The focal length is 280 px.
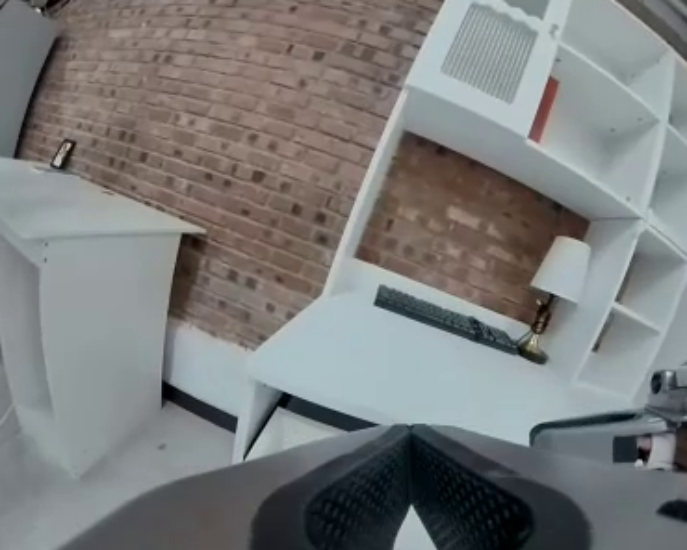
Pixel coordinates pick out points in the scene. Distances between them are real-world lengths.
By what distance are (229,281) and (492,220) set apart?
3.127ft

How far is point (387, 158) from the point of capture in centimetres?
72.2

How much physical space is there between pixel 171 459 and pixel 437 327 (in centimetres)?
105.5

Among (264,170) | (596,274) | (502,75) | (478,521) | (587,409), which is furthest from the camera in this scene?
(264,170)

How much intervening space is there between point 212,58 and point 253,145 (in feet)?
1.421

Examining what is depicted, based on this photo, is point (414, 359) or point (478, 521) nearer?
point (478, 521)

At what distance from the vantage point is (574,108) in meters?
0.647

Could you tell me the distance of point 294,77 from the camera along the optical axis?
0.894 meters

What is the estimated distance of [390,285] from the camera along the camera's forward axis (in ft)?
2.777

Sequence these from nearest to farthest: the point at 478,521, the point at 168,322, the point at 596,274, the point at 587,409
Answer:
the point at 478,521 < the point at 587,409 < the point at 596,274 < the point at 168,322

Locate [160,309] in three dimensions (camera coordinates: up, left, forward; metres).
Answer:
(-0.109, 0.631, 0.918)

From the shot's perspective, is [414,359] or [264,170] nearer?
[414,359]

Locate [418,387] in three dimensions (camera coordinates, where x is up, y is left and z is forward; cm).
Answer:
(-15.8, -10.1, 36.3)

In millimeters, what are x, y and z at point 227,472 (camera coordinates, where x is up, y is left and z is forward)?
(-55, 36, 70)

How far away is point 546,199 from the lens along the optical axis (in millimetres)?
799

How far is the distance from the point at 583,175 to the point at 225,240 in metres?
1.119

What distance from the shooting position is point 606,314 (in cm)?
53.4

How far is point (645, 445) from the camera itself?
0.318 feet

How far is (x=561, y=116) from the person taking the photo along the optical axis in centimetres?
68.7

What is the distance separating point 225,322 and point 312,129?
756mm

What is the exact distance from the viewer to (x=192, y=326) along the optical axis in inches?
42.65

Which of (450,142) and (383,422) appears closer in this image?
(383,422)

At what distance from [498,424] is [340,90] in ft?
3.384
